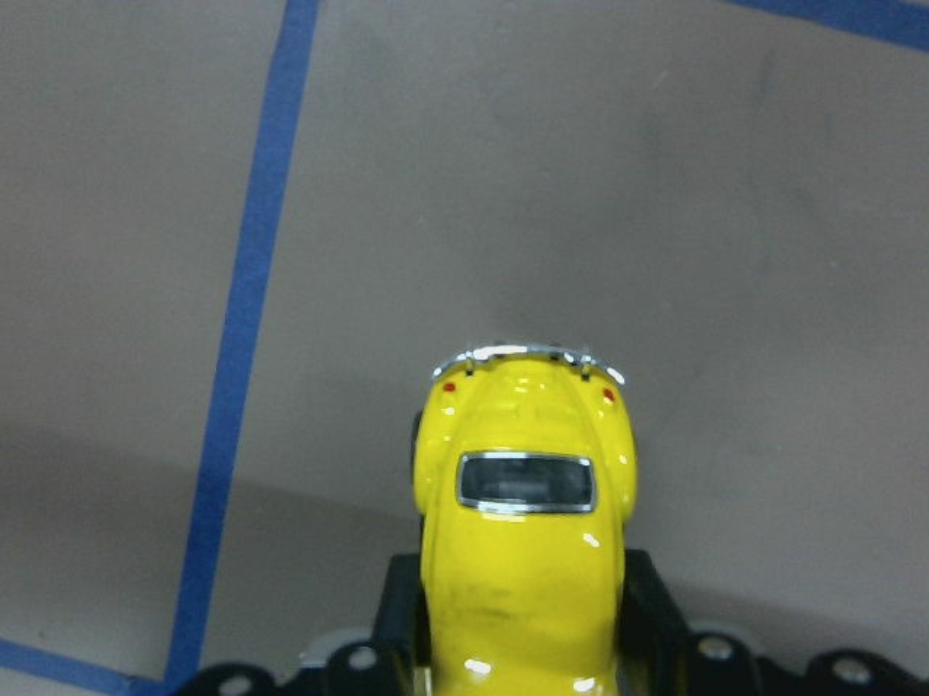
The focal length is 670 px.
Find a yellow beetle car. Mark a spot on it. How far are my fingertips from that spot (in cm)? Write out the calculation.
Where the fingertips would meet: pixel (518, 595), depth ~ 16.0 cm
Yellow beetle car: pixel (524, 448), depth ~ 14.0 cm
Ahead = object depth - fingertip depth = 14.0 - 16.0 = -2.0 cm
Right of the fingertips ~ 0.0 cm
Down from the fingertips ~ -3.8 cm
Straight-line distance = sqrt(ahead**2 + right**2 + down**2) = sqrt((-2.0)**2 + 0.0**2 + (-3.8)**2) = 4.3 cm
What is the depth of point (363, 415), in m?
0.195
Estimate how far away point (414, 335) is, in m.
0.190
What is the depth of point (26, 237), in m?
0.192
